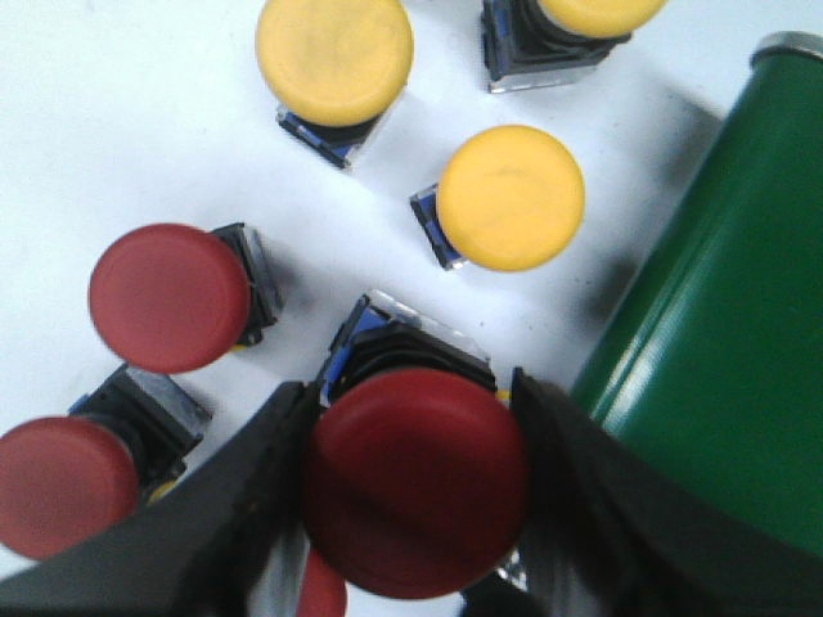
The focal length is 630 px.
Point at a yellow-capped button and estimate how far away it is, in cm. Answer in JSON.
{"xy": [509, 189], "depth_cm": 16.1}
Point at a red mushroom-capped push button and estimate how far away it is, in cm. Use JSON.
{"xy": [416, 489], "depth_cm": 10.3}
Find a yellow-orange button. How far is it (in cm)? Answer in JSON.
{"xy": [601, 26], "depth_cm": 16.0}
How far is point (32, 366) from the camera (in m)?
0.227
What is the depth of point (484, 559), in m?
0.104
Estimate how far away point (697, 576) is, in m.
0.060
